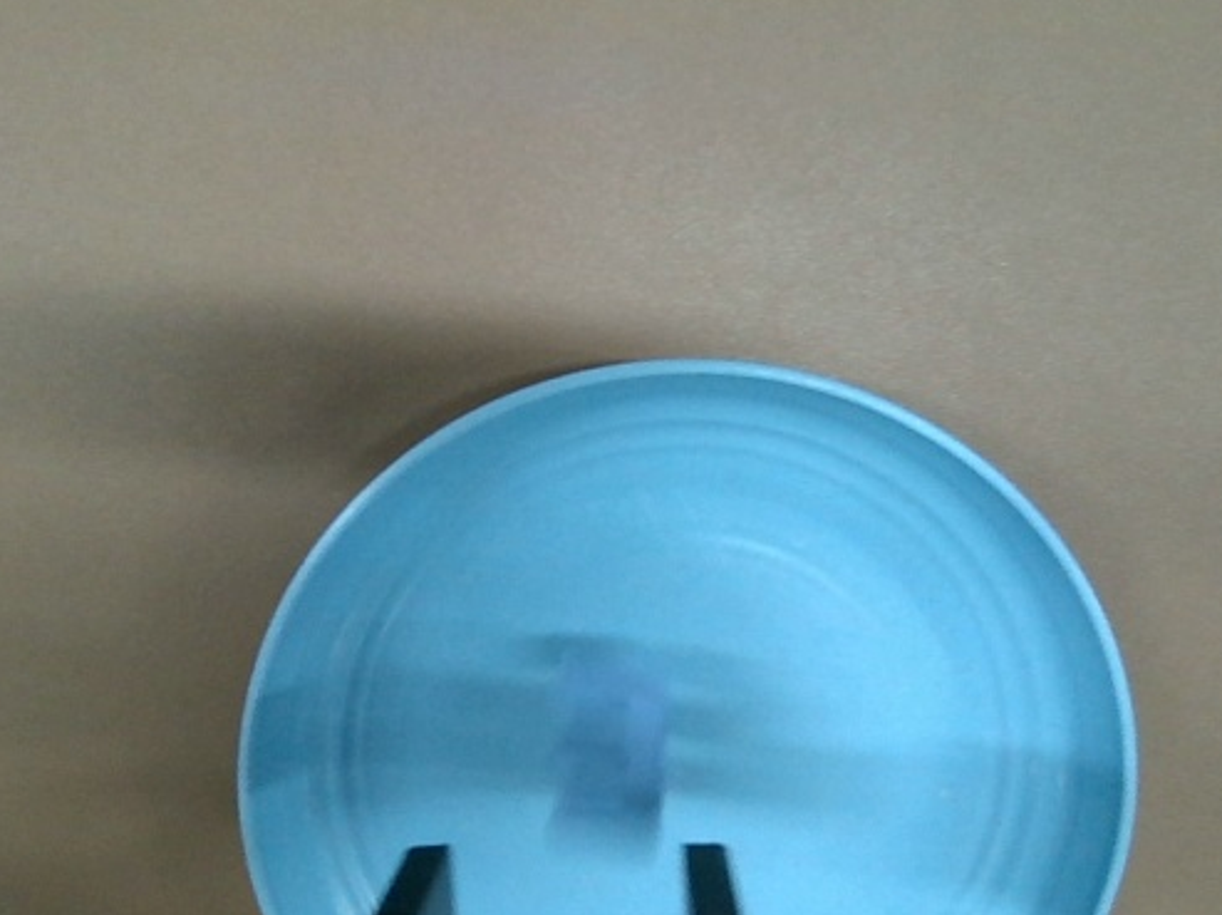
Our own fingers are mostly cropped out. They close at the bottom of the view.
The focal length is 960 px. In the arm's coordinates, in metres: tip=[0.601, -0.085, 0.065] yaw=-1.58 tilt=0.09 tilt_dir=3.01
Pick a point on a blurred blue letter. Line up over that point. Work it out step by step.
Blurred blue letter: pixel (608, 740)
Spot straight below the gripper: (584, 739)
Gap right in the picture ≈ 0.005 m
Gap up in the picture ≈ 0.000 m
Picture right, in the arm's axes = (cos(yaw), sin(yaw)) = (cos(-1.58), sin(-1.58)) = (-0.009, -1.000)
Picture up, in the arm's axes = (-sin(yaw), cos(yaw)) = (1.000, -0.009)
Move = gap right × picture right + gap up × picture up = 0.005 × (-0.009, -1.000) + 0.000 × (1.000, -0.009) = (0.000, -0.005) m
New position = tip + move = (0.601, -0.085) + (0.000, -0.005) = (0.601, -0.090) m
Length of the move = √(0.000² + (-0.005)²) = 0.005 m
Lined up before the move (within 0.02 m)? 0.005 < 0.02, so yes
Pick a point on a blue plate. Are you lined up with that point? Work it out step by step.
Blue plate: pixel (871, 690)
Spot straight below the gripper: (584, 739)
Gap right in the picture ≈ 0.067 m
Gap up in the picture ≈ 0.012 m
Picture right, in the arm's axes = (cos(yaw), sin(yaw)) = (cos(-1.58), sin(-1.58)) = (-0.009, -1.000)
Picture up, in the arm's axes = (-sin(yaw), cos(yaw)) = (1.000, -0.009)
Move = gap right × picture right + gap up × picture up = 0.067 × (-0.009, -1.000) + 0.012 × (1.000, -0.009) = (0.011, -0.067) m
New position = tip + move = (0.601, -0.085) + (0.011, -0.067) = (0.612, -0.152) m
Length of the move = √(0.011² + (-0.067)²) = 0.068 m
Lined up (within 0.02 m)? 0.068 ≥ 0.02, so no
